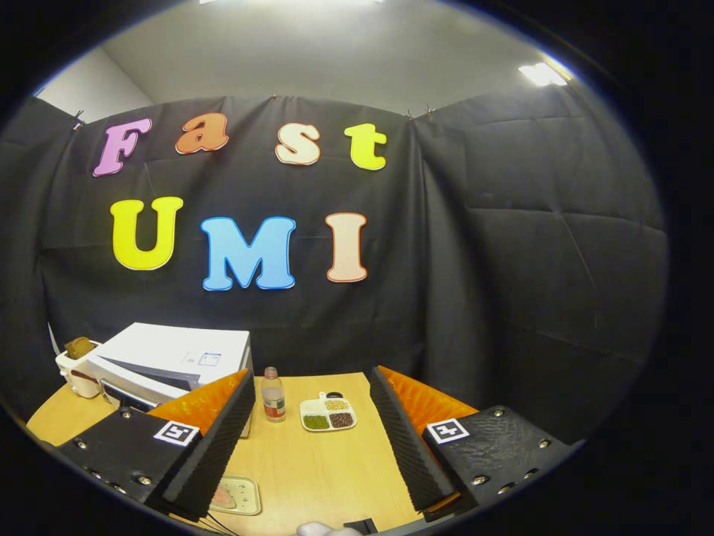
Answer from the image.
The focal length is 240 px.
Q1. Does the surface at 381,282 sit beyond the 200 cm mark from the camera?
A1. No

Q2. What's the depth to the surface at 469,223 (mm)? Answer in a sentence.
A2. From where the picture was taken, the surface at 469,223 is about 765 mm away.

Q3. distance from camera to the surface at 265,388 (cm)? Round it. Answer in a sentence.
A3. The distance from the camera to the surface at 265,388 is 48 cm.

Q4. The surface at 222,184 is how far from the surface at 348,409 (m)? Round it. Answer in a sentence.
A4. The surface at 348,409 and the surface at 222,184 sit about 0.96 m from each other.

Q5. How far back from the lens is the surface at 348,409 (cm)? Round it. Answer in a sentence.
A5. The z-distance from the camera to the surface at 348,409 is 58 cm.

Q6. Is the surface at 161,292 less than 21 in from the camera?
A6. No

